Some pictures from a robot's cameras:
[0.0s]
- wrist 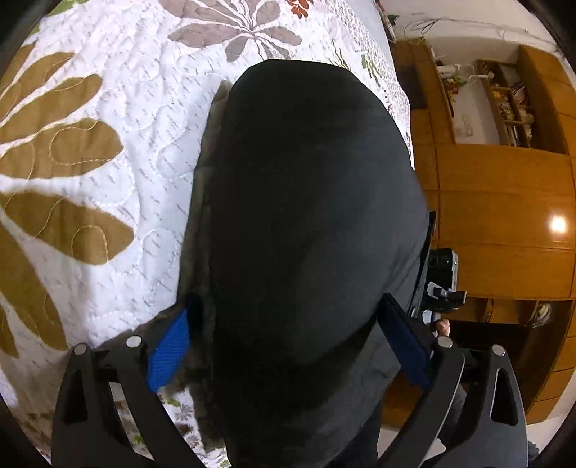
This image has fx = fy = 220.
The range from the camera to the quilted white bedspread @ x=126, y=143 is 74 mm.
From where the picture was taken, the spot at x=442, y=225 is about 1352 mm away.
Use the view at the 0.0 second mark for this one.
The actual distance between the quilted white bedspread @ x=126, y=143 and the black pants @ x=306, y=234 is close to 92 mm.
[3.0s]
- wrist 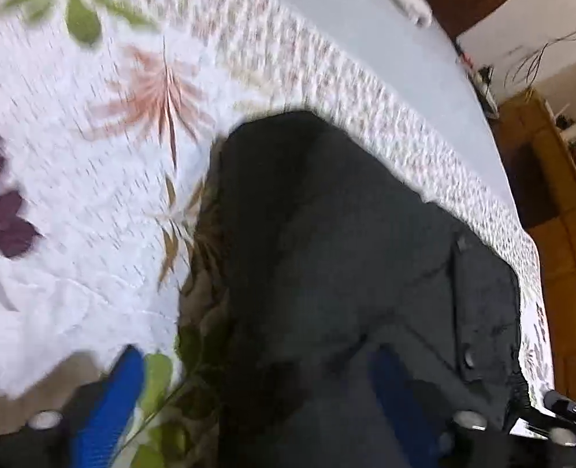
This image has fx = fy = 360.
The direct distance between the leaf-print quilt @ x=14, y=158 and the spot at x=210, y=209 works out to 119 mm.
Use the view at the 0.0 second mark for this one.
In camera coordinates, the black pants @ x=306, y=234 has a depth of 85 mm.
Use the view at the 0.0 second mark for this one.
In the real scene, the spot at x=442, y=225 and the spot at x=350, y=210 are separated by 1681 mm, point to point.
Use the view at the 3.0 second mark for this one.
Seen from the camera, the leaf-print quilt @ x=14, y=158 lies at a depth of 132 mm.
